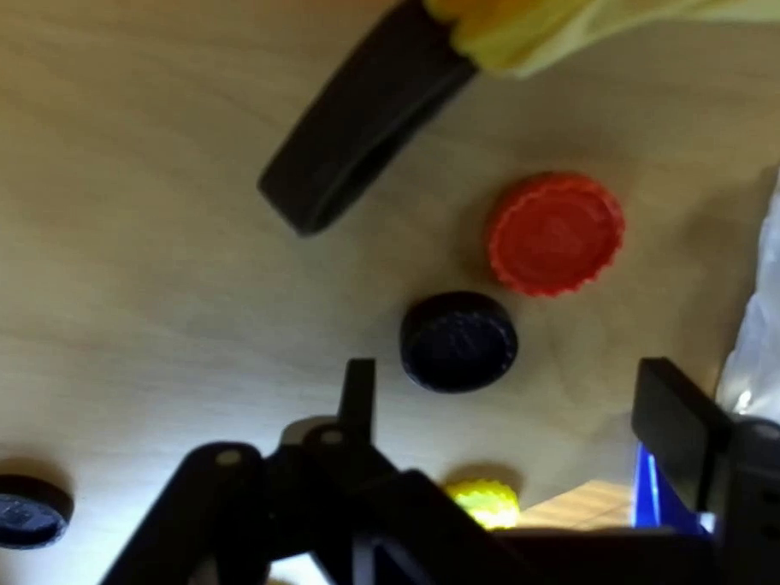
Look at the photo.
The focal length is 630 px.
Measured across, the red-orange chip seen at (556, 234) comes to 1.3 inches.
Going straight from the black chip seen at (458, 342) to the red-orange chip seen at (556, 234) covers 1.5 inches.
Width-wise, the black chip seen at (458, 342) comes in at 1.2 inches.
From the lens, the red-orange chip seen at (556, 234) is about 5.8 inches away.
